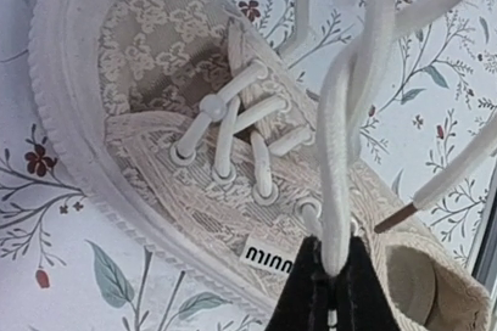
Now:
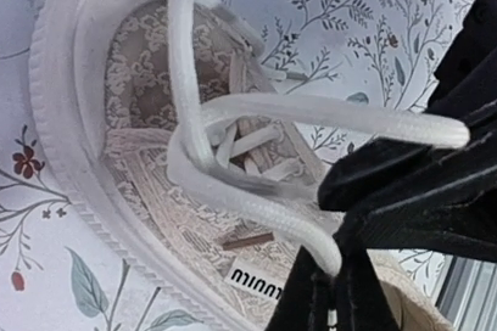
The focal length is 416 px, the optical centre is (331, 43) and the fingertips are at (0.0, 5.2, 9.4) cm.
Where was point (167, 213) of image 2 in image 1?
[175, 196]
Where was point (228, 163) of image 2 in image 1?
[232, 139]
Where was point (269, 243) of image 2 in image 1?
[282, 218]
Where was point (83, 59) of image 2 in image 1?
[74, 49]
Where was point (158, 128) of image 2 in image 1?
[161, 110]
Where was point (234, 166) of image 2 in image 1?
[239, 140]
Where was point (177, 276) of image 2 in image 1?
[194, 259]
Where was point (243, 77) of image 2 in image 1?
[242, 49]
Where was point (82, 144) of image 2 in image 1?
[84, 135]
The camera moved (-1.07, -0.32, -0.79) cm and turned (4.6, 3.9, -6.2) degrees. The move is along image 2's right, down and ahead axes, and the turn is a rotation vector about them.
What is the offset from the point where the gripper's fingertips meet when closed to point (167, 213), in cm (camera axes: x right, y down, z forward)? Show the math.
In image 1: (175, 196)
Lens distortion: large, but it has little effect on this depth
Corrected for the turn = (175, 196) rotated by (-4.6, -3.9, 6.2) degrees = (117, 220)
Disparity in x = 117 - 167 = -50 px
Pixels from centre = 117 - 331 = -214 px
Depth = (focal length × move right - pixels from centre × move ahead) / disparity = (416 × (-1.07) - (-214) × (-0.79)) / (-50) = (-445.12 - 169.06) / (-50) = -614.18 / (-50) = 12.3 cm
Right of the camera ≈ -5.5 cm
Down from the camera ≈ 5.7 cm
Offset = (right, down, depth) - fingertips = (-5.5, 5.7, 12.3) - (0.0, 5.2, 9.4) = (-5.5, 0.5, 2.9) cm
Between the fingers? no
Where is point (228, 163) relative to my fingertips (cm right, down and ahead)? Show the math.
In image 1: (232, 139)
Lens distortion: small
Corrected for the turn = (232, 139) rotated by (-4.6, -3.9, 6.2) degrees = (187, 164)
Disparity in x = 187 - 228 = -41 px
Pixels from centre = 187 - 331 = -144 px
Depth = (focal length × move right - pixels from centre × move ahead) / disparity = (416 × (-1.07) - (-144) × (-0.79)) / (-41) = (-445.12 - 113.76) / (-41) = -558.88 / (-41) = 13.6 cm
Right of the camera ≈ -3.5 cm
Down from the camera ≈ 4.2 cm
Offset = (right, down, depth) - fingertips = (-3.5, 4.2, 13.6) - (0.0, 5.2, 9.4) = (-3.5, -1.0, 4.2) cm
Between the fingers? no
